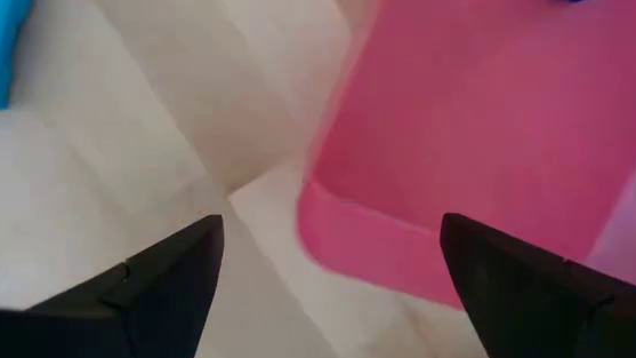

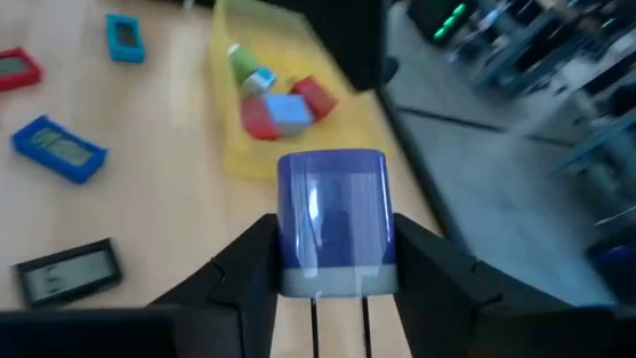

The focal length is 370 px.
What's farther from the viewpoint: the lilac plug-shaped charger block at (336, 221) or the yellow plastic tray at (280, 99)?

yellow plastic tray

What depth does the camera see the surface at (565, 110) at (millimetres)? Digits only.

4091

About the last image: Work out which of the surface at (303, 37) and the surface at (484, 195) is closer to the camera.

surface at (303, 37)

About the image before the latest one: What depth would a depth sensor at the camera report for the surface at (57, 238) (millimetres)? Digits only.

178

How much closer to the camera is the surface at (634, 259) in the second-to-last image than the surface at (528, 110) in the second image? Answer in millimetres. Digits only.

3370

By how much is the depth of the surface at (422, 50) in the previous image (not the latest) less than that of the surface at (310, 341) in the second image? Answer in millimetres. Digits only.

150

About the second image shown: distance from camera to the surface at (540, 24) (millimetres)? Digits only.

2838

